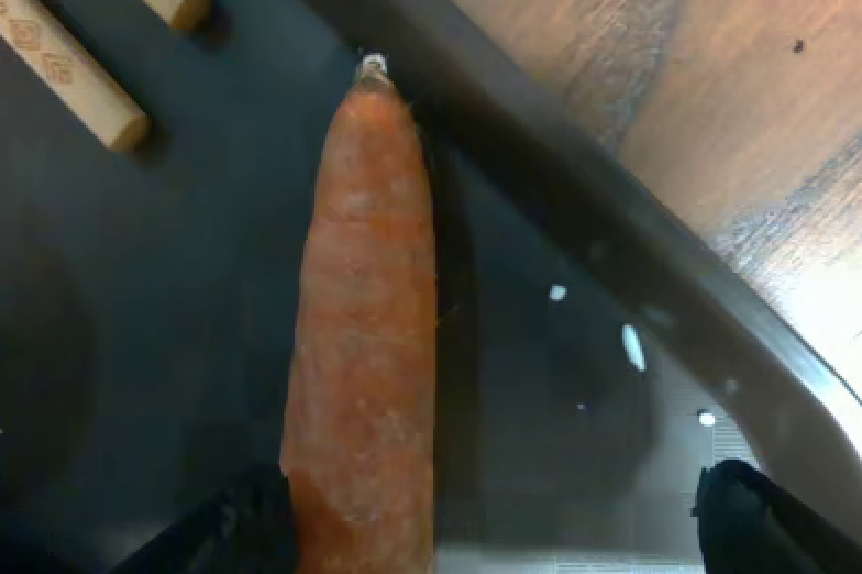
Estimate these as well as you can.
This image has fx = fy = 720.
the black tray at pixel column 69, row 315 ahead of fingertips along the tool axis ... 3.1 centimetres
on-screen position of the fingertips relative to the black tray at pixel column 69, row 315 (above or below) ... Below
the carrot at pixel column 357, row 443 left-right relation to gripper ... Left
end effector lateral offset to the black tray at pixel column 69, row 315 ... Left 7.0 centimetres
